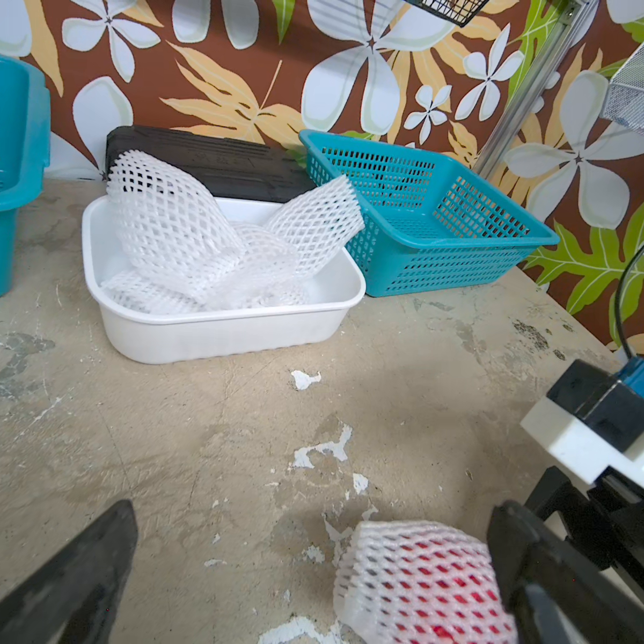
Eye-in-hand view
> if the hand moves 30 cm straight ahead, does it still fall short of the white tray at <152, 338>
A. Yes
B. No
B
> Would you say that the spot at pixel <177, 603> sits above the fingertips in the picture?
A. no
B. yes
A
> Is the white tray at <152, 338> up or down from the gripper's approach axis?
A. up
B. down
B
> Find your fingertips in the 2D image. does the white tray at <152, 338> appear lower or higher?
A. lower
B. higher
B
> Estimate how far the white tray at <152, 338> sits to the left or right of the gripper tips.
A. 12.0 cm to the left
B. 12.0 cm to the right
A
